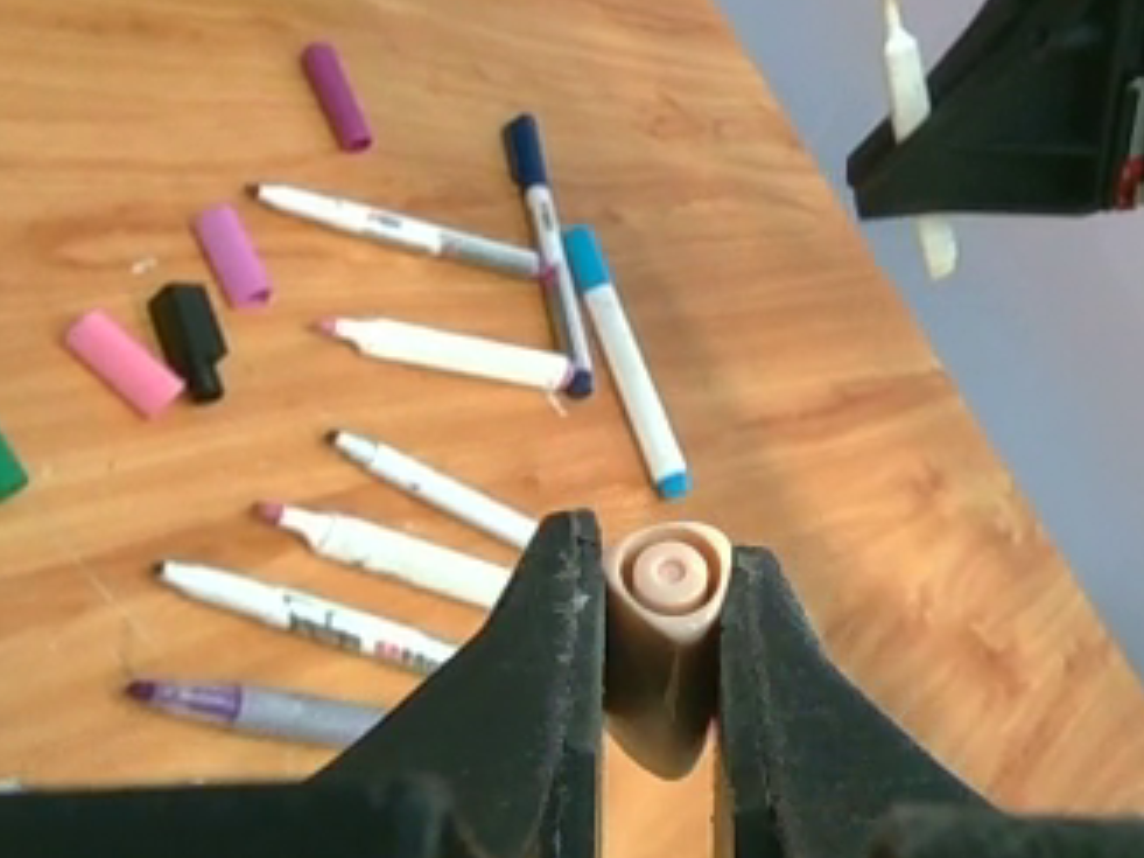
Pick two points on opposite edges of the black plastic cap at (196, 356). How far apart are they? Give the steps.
True size ≈ 3.3 cm
Opposite edges: (173, 286), (211, 399)
Apparent size = √((211 − 173)² + (399 − 286)²) = 119 px
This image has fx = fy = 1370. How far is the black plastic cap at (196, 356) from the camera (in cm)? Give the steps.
Depth = focal length × true size ÷ apparent size = 1370 × 3.3 ÷ 119 = 38.0 cm
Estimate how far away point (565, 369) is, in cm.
49.5
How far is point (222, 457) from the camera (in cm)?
36.7
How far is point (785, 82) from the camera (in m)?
0.911
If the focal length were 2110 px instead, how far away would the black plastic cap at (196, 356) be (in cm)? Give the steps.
Depth = focal length × true size ÷ apparent size = 2110 × 3.3 ÷ 119 = 58.5 cm
